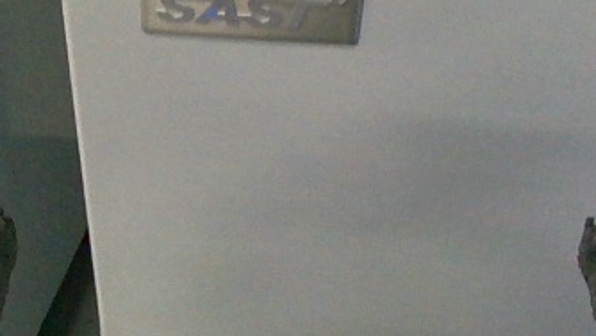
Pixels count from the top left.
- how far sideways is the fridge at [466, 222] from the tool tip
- 0.080 m to the right, more or less.
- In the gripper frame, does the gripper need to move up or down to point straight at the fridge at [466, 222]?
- It's down in the gripper's frame.
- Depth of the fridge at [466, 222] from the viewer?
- 0.269 m or so.
